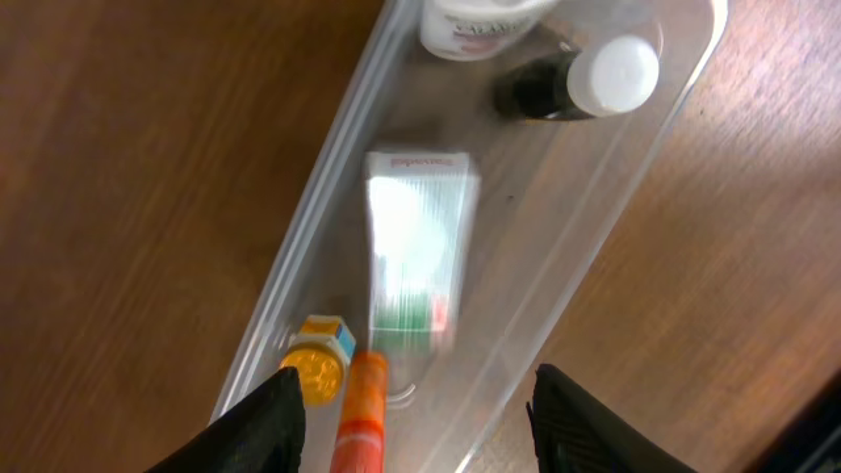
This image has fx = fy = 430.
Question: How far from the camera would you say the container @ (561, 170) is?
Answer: 11.5 in

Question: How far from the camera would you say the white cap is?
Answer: 6.5 in

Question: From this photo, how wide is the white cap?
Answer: 1.4 in

